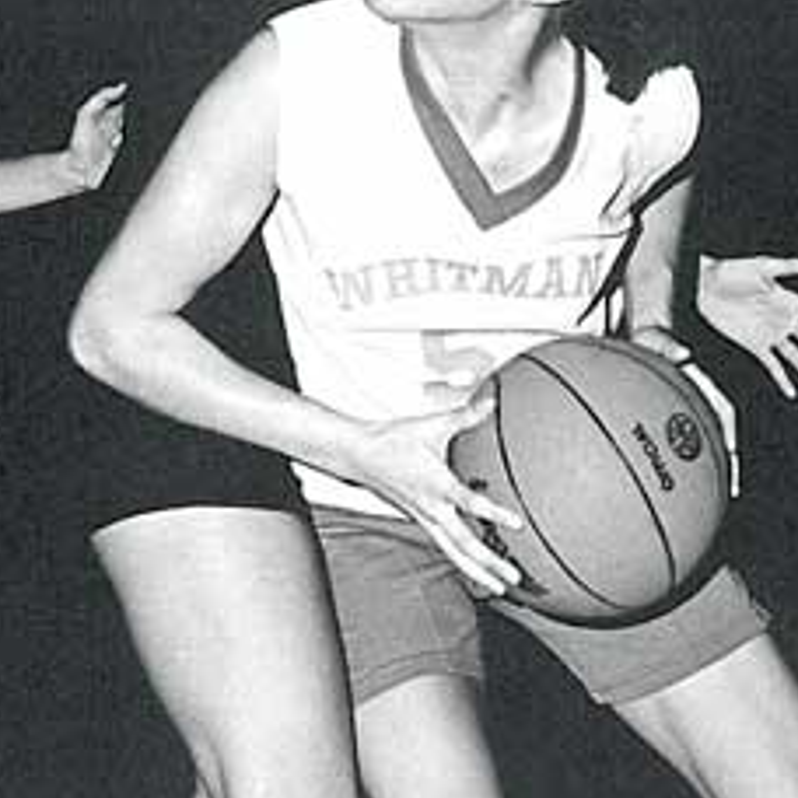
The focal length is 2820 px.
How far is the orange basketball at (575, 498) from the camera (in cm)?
245.3
